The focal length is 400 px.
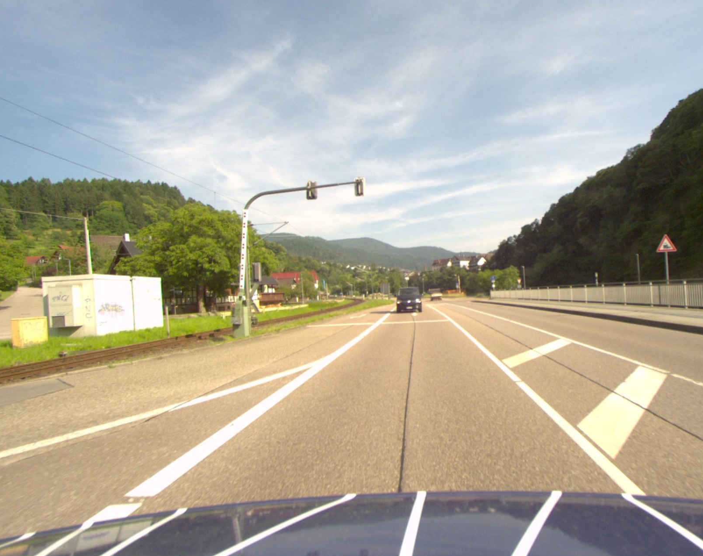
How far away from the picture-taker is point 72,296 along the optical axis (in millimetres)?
21239

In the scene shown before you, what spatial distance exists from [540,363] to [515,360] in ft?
1.98

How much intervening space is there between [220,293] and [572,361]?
4807 centimetres

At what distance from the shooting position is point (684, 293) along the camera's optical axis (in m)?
13.8

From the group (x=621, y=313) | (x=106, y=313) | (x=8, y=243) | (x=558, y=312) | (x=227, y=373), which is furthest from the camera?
(x=8, y=243)

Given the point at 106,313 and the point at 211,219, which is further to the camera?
the point at 211,219

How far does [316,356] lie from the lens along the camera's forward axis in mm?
11039

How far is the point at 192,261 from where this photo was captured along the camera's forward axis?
42074mm

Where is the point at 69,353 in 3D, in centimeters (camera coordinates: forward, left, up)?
(1725, 1034, -290)

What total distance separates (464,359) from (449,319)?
1222 centimetres

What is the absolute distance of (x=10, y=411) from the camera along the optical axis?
7459 millimetres

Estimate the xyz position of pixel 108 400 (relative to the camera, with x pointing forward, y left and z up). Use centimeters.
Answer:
(771, 405, -214)

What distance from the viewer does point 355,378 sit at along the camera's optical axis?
7.90 m

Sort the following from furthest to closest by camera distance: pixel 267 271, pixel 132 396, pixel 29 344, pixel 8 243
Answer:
1. pixel 8 243
2. pixel 267 271
3. pixel 29 344
4. pixel 132 396

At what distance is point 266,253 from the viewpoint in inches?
2024

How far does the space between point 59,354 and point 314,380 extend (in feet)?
42.9

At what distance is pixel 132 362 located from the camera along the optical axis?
42.6 feet

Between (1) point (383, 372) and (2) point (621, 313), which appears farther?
(2) point (621, 313)

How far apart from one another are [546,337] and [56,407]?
11.7 meters

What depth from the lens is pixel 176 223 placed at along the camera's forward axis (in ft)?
164

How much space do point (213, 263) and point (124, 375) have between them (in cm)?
4282

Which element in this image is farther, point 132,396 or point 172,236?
point 172,236

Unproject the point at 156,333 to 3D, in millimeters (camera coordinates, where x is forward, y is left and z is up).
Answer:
(23391, 9937, -3000)
